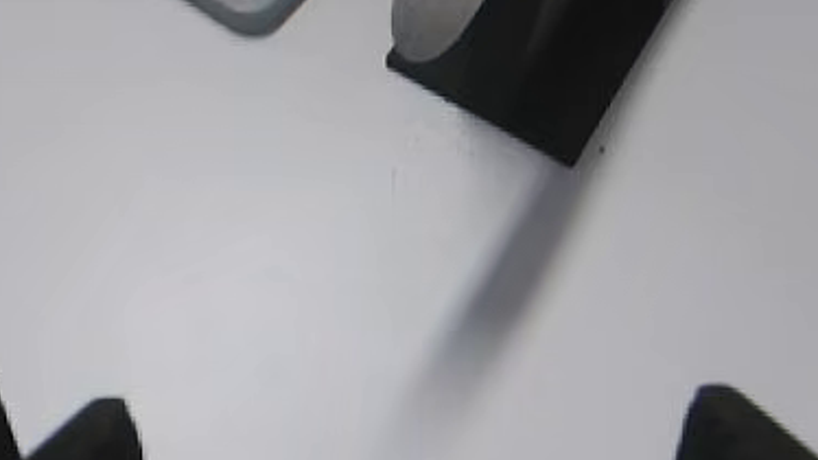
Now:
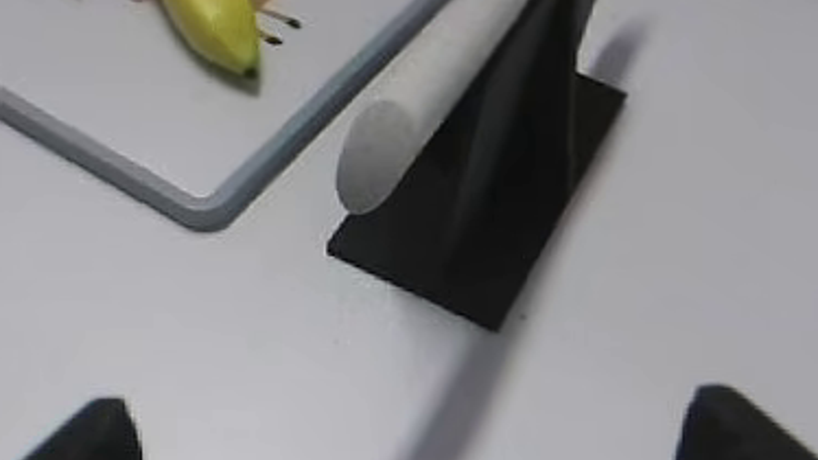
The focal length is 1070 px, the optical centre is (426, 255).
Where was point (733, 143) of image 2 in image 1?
out of view
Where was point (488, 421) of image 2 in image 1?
[556, 268]
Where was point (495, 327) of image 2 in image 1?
[571, 161]
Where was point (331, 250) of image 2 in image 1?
[391, 63]
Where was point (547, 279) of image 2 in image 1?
[634, 104]
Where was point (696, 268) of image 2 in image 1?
[807, 95]
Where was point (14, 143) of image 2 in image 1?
out of view
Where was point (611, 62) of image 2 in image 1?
out of view
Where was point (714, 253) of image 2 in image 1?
out of view
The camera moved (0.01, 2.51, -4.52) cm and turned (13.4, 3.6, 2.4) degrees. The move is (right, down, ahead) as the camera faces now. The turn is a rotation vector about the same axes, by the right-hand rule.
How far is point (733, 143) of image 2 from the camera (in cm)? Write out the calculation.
Same point in image 1: out of view, so can't triangulate
Depth: about 50.6 cm
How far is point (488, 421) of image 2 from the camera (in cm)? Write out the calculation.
Same point in image 1: (556, 268)
Lens distortion: small
Corrected for the turn = (556, 268) rotated by (-13.4, -3.6, -2.4) degrees = (497, 519)
Shift in y = 519 - 421 = 98 px
Pixels from centre = 519 - 255 = 264 px
Depth = (focal length * move down - pixels from centre * move ahead) / shift = (1070 * 2.51 - 264 * (-4.52)) / 98 = (2685.7 - (-1193.28)) / 98 = 3878.98 / 98 = 39.6 cm
